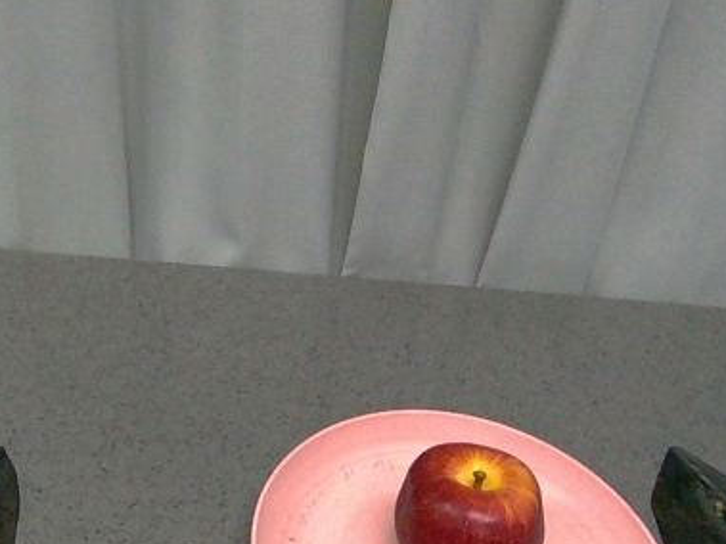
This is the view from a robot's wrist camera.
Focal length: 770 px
<question>What's the vertical misalignment between the gripper heading and the apple at (468,521), seen in the wrist cam, in cm? Use signs: + is down.</question>
<answer>20.0</answer>
<question>How far do the fingertips need to slide left or right to match up with the apple at (468,521), in cm? Use signs: + is right.</question>
<answer>9.4</answer>
<question>What forward distance along the approach axis separates the fingertips from the apple at (468,521), in cm?</question>
<answer>19.9</answer>
